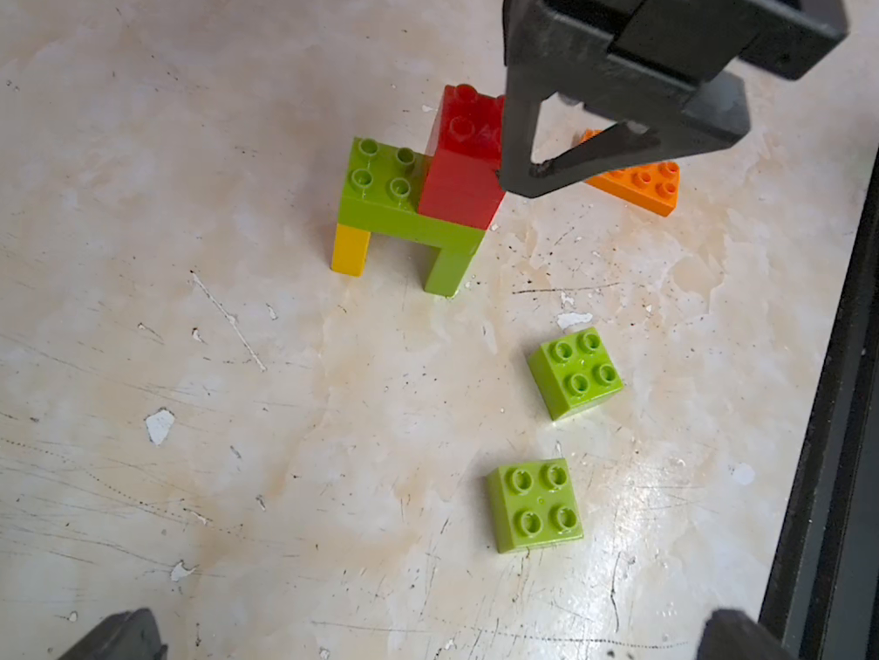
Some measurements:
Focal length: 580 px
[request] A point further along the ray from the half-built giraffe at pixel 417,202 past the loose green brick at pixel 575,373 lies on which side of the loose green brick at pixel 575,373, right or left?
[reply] Right
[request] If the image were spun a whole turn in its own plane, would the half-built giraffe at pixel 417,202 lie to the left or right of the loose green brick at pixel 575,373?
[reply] Left
